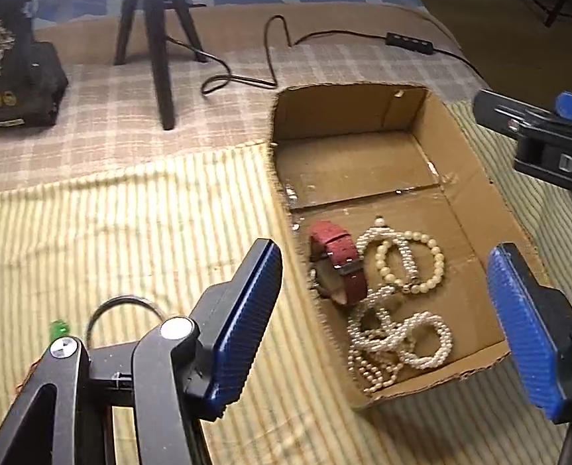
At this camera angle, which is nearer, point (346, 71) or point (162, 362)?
point (162, 362)

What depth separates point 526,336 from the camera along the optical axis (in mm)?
82

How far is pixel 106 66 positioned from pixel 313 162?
0.278m

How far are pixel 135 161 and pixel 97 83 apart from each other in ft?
0.428

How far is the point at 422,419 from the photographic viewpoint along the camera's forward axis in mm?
274

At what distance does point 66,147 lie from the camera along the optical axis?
0.361 metres

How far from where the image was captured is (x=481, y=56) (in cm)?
115.0

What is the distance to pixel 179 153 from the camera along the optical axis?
377 millimetres

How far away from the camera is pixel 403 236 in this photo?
0.344 metres

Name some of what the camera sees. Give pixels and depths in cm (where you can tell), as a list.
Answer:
- green pendant [59,330]
- dark bangle [114,310]
- white pearl necklace [399,342]
- tripod [154,36]: 34.1 cm
- cream bead bracelet [413,263]
- open cardboard box [346,99]: 36.8 cm

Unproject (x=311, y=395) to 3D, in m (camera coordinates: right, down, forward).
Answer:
(0.013, 0.118, 0.280)

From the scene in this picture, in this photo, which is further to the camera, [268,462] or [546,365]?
[268,462]

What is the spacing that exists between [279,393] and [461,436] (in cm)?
14.0

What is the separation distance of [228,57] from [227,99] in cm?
7.4

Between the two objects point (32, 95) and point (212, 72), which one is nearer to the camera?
point (32, 95)

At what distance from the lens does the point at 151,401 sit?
0.235 feet

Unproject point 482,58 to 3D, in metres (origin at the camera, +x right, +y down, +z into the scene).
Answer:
(0.643, -0.569, 1.146)

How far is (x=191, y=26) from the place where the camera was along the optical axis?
1.324ft
